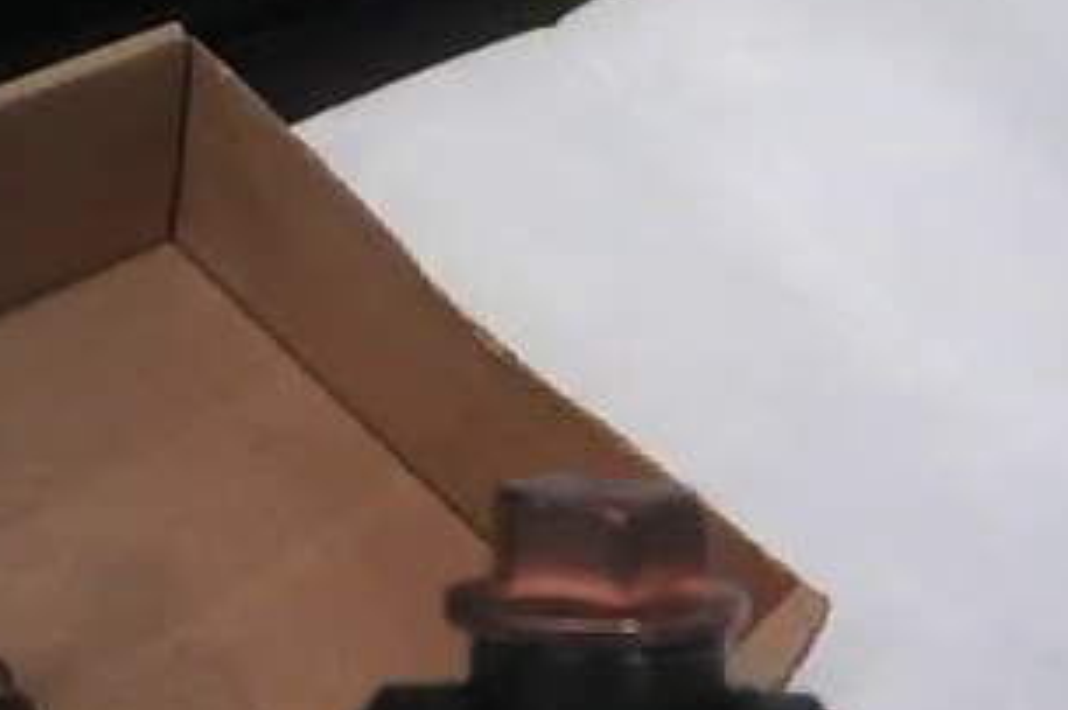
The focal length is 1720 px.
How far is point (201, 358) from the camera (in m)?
0.313
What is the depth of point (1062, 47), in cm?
46.8
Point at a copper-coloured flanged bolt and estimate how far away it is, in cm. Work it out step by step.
Location: (597, 561)
Edge pixels: (597, 637), (601, 480)
Span in the image = sqrt((601 - 597)^2 + (637 - 480)^2) = 157 px
Physical span ≈ 1.0 cm
Distance = focal length * physical span / span in the image = 1720 * 1.0 / 157 = 11.0 cm
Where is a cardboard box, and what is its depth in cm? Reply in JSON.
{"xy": [61, 372], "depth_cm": 30.2}
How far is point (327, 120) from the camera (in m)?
0.366
